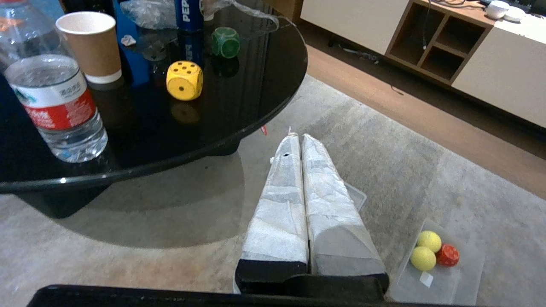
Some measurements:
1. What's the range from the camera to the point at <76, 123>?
32.5 cm or so.
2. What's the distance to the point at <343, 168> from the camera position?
Looks like 103.7 cm.
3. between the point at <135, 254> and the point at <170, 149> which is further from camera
That's the point at <135, 254>.
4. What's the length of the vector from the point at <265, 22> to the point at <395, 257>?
The distance is about 78.9 cm.
